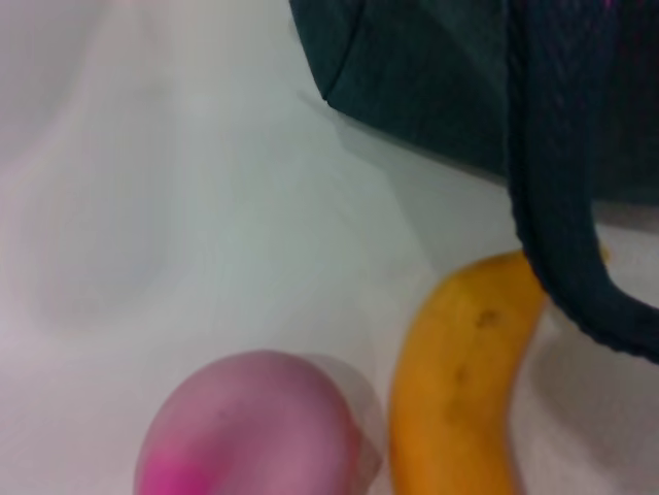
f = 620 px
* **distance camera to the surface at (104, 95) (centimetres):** 26
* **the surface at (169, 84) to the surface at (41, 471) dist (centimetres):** 15
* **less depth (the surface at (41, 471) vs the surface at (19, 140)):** surface at (41, 471)
